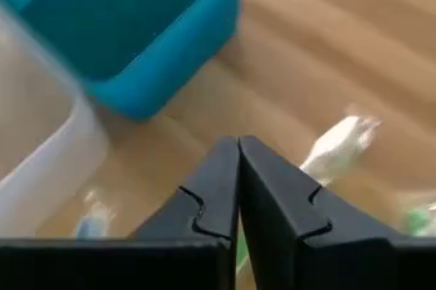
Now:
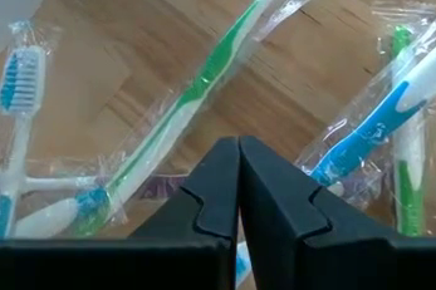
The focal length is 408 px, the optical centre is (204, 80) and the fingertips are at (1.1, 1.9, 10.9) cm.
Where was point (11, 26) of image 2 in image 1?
[85, 196]
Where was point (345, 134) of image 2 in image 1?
out of view
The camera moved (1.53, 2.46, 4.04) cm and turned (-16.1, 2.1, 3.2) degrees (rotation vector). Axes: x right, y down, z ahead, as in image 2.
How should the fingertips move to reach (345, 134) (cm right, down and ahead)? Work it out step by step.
In image 1: out of view, so can't triangulate
Estimated depth ≈ 17.9 cm
Right of the camera = (x - centre x) × depth / focal length = (345 - 204) × 17.9 / 408 = 6.2 cm
Down from the camera = (y - centre y) × depth / focal length = (134 - 80) × 17.9 / 408 = 2.4 cm
Offset = (right, down, depth) - fingertips = (6.2, 2.4, 17.9) - (1.1, 1.9, 10.9) = (5.1, 0.5, 7.0) cm
Between the fingers? no
